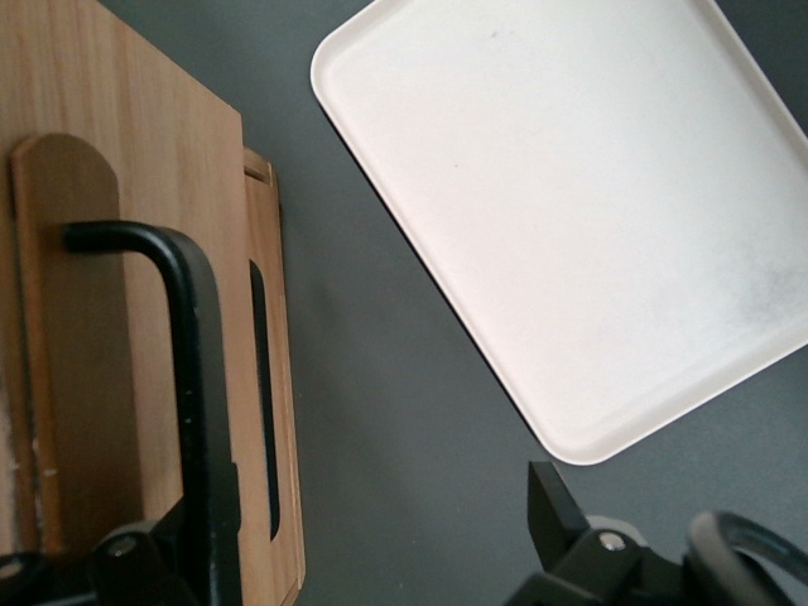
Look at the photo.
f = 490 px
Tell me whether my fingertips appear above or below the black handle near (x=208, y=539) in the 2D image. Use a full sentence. In the 2D image, the fingertips are above the black handle near (x=208, y=539).
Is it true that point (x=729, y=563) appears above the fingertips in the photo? No.
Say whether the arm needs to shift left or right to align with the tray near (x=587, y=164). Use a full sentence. Horizontally, the tray is offset from the gripper to the right.
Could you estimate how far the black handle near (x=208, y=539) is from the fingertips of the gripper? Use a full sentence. From the end effector fingertips to the black handle near (x=208, y=539) it is 5.4 centimetres.
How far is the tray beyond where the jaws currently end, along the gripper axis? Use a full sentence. The fingertips would draw even with the tray after a forward move of 22.2 centimetres.
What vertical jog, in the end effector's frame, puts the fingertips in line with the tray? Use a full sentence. Looking through the wrist camera, the vertical separation between the gripper's forward line and the tray is 12.8 centimetres up.
